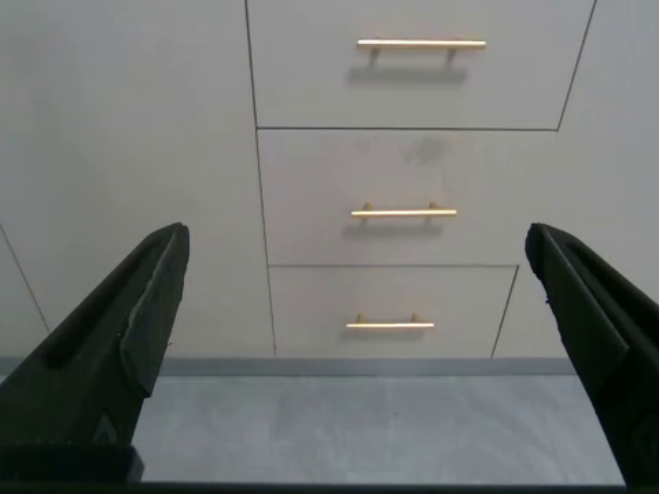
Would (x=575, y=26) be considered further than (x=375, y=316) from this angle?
No

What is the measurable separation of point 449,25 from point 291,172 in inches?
10.53

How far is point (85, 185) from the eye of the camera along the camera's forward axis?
63.4cm

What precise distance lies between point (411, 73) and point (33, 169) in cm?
52.5

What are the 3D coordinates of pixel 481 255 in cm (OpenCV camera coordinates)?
(24.1, 1.4, 71.6)

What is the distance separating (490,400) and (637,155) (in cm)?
50.1

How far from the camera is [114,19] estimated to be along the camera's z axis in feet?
1.671

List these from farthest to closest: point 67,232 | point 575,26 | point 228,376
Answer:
point 228,376 > point 67,232 > point 575,26

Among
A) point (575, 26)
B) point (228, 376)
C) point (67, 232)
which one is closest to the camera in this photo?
point (575, 26)

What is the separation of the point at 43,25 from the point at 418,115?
1.500ft

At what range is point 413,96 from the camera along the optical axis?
1.855ft

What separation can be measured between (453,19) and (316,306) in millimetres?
479

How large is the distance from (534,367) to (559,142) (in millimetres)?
491

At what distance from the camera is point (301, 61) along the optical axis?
0.538 metres

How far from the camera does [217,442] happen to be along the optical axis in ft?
2.585

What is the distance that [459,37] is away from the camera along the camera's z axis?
1.720 feet

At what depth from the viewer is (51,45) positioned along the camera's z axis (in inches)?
20.66

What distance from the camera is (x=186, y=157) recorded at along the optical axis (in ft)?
2.001

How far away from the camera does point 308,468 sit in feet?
2.475

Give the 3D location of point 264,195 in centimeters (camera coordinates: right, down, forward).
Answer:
(-9.4, -7.4, 64.6)

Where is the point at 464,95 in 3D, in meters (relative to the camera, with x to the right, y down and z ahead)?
(0.170, -0.191, 0.565)

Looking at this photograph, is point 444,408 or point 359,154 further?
point 444,408
